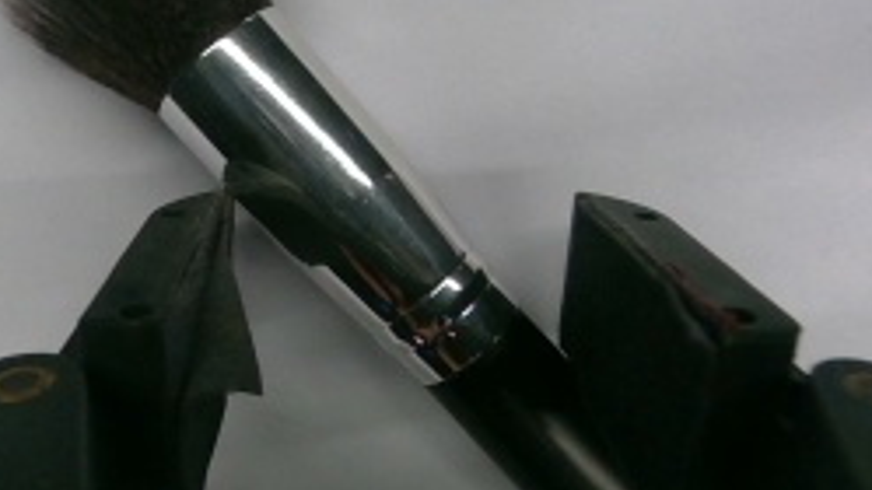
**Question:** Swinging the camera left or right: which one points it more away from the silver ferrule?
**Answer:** right

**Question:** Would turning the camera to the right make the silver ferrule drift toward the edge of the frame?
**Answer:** yes

